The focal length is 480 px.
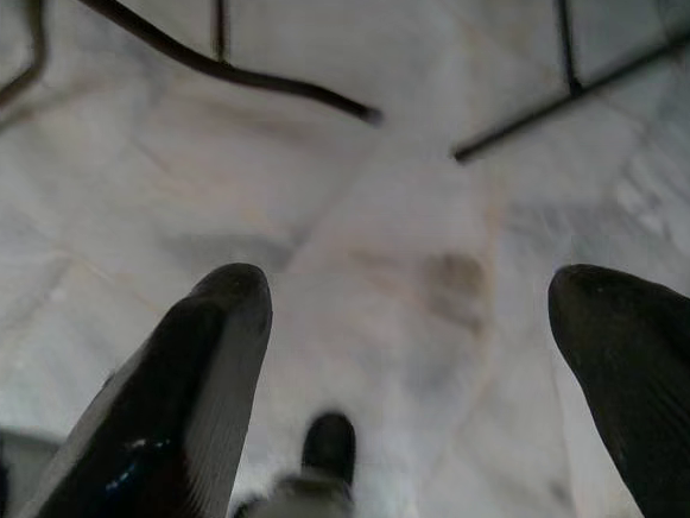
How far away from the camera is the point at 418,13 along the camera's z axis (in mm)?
839

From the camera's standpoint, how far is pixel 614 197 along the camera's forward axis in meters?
0.699

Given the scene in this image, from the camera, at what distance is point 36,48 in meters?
0.610

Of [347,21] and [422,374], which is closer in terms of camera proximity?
[422,374]

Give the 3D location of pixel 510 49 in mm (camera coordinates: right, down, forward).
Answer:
(284, -360, 817)

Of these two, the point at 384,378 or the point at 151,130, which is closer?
the point at 384,378

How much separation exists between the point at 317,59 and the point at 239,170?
0.246 m

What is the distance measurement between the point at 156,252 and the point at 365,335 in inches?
13.27

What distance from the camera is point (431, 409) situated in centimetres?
65.0

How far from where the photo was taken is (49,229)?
0.749 m

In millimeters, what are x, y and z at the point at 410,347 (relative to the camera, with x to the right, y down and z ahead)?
(90, 122, 665)

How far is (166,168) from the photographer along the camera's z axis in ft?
2.553

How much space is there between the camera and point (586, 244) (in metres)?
0.684

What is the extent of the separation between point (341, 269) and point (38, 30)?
48.0 centimetres

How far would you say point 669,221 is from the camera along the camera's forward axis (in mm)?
687

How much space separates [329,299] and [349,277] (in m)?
0.043

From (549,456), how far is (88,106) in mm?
901

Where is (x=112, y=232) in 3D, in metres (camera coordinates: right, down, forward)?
(-0.360, -0.041, 0.739)

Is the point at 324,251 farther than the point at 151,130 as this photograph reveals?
No

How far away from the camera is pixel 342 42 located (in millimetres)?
835

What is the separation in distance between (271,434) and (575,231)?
20.16 inches
